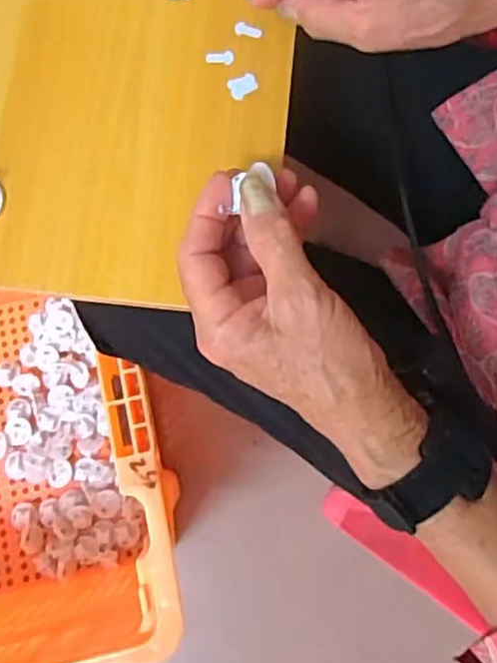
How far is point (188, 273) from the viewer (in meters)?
0.308

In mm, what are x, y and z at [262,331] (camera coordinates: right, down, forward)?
(6, -1, 295)

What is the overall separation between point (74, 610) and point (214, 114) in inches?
21.25

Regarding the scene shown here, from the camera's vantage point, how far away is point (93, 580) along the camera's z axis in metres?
0.792

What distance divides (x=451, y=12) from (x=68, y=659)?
523 mm

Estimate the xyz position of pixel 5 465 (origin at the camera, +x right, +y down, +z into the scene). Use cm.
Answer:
(-30.2, 16.2, 83.4)

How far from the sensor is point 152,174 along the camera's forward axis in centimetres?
36.6

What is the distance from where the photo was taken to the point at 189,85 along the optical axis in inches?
14.76

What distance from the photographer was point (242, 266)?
34.4cm

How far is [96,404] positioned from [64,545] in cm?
16.5

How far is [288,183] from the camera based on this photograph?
0.332 m

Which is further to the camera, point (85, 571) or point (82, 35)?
point (85, 571)

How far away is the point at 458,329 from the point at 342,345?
0.161 meters

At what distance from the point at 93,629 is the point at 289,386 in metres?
0.413

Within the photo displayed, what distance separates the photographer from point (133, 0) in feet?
1.268

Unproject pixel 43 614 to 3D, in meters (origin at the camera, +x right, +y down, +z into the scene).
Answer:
(-0.209, 0.284, 0.704)

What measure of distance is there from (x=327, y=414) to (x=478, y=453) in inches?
3.14

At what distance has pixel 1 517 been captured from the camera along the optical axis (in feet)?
2.718

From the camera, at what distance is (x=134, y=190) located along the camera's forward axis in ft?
1.193
